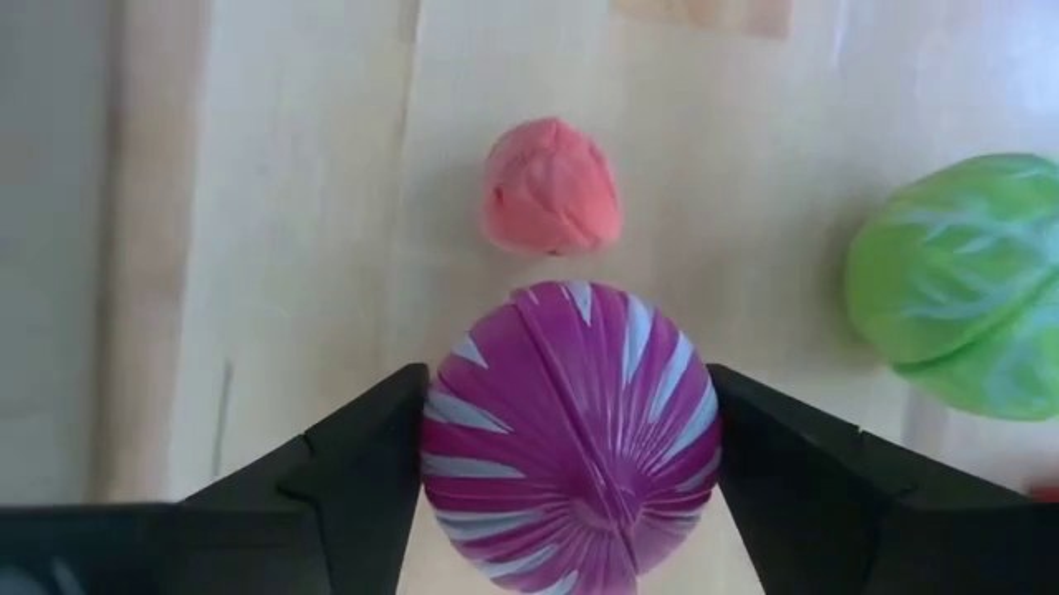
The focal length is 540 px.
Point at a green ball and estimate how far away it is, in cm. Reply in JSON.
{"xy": [970, 283], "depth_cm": 9.4}
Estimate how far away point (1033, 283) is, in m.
0.09
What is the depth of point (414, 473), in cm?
9.1
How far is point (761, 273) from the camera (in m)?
0.13
